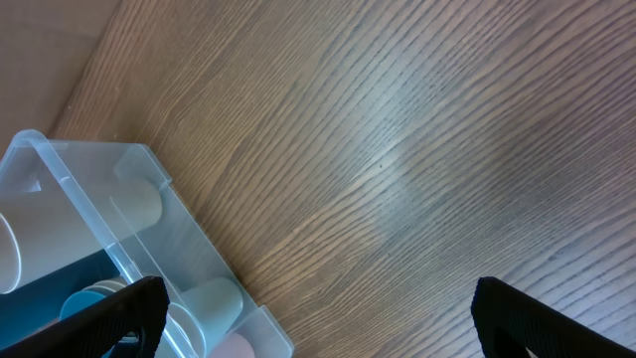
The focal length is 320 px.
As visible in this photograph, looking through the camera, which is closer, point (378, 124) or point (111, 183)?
point (378, 124)

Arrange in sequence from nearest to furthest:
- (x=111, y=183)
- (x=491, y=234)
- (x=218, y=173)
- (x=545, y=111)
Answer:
(x=545, y=111), (x=491, y=234), (x=111, y=183), (x=218, y=173)

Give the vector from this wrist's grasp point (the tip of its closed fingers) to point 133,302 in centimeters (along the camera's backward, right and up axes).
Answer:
(1.5, -4.5, 0.4)

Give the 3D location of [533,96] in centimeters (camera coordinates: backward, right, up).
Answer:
(-27.3, 18.6, 6.9)

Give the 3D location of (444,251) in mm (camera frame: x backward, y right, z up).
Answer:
(-320, 129, -73)

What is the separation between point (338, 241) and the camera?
0.360 metres

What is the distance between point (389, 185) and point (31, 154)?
37.1cm

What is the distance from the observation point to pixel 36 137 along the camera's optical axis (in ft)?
1.021

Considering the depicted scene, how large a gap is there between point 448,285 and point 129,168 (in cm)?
38.9

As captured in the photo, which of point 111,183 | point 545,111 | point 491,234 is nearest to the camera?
point 545,111

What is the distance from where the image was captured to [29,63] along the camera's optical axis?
39.8 cm

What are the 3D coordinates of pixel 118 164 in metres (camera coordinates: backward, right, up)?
(-0.382, -0.234, 0.015)

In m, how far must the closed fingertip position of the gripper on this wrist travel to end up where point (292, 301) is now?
0.324

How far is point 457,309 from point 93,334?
0.337 metres

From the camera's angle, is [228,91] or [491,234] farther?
[228,91]

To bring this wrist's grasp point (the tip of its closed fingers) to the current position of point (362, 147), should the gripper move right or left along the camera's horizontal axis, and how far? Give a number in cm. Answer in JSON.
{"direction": "right", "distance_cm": 4.9}

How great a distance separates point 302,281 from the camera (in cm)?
38.5

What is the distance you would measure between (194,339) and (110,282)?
153 millimetres

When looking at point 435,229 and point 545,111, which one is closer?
point 545,111

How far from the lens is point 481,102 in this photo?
288mm

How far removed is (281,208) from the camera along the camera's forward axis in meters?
0.379

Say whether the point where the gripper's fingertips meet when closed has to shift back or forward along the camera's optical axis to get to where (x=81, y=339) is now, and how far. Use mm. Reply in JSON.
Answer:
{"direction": "back", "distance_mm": 32}

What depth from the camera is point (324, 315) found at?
38.2 cm

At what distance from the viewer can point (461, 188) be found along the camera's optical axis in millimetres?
305

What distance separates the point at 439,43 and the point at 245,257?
0.322 metres

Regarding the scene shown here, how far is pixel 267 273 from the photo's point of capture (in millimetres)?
402

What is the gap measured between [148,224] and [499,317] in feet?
1.258
